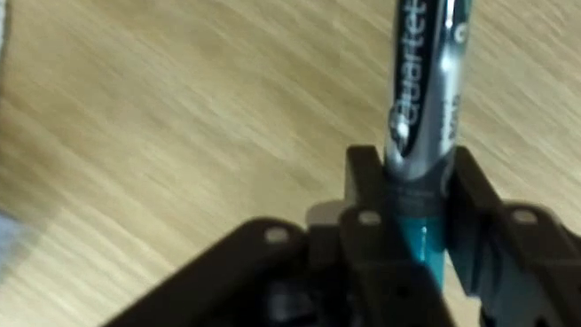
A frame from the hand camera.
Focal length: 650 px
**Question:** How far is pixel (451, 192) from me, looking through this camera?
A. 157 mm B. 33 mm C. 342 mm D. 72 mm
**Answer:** A

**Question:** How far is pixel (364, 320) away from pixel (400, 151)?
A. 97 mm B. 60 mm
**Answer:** B

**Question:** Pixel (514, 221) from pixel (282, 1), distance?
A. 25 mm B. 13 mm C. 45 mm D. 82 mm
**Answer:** D

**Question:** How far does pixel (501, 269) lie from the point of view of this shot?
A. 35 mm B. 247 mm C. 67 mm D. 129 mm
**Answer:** D

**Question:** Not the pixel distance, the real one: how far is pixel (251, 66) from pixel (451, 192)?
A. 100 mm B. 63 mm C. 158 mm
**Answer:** B

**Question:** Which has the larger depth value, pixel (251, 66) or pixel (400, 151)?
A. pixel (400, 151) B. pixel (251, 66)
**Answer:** B

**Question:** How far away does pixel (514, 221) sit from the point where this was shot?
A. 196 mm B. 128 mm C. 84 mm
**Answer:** B

